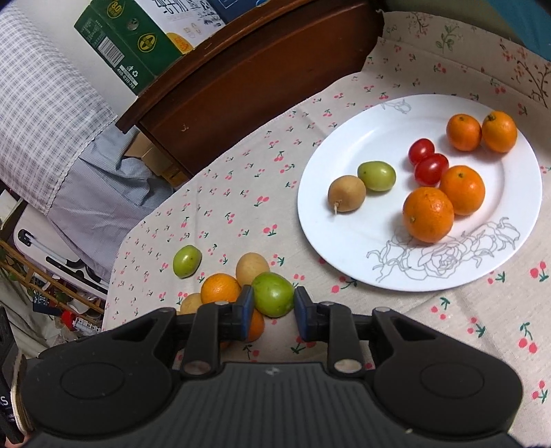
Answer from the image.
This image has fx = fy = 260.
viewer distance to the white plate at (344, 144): 23.3 cm
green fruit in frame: yes
